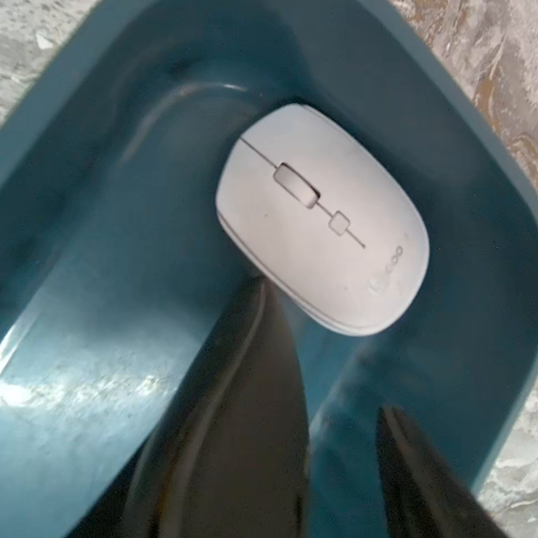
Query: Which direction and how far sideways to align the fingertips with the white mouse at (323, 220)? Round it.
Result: Right by 1 cm.
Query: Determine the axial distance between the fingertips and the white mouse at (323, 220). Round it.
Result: 6 cm.
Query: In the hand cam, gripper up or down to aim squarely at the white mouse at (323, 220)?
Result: Up.
